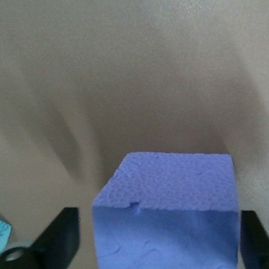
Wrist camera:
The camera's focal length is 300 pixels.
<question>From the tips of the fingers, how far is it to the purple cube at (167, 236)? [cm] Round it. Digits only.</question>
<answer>5</answer>
